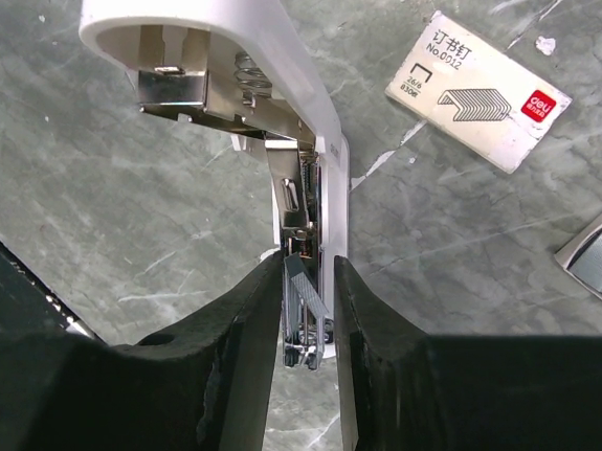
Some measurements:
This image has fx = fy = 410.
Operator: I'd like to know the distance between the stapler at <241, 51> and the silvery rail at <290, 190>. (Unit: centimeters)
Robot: 7.4
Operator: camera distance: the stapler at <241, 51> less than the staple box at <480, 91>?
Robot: Yes
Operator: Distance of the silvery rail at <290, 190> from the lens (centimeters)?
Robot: 13.8
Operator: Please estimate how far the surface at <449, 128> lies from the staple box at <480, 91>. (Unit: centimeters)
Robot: 1.5
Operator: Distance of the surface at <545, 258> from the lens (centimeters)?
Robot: 16.3
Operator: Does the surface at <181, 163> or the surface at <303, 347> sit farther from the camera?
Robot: surface at <181, 163>
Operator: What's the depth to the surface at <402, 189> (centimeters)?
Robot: 16.9
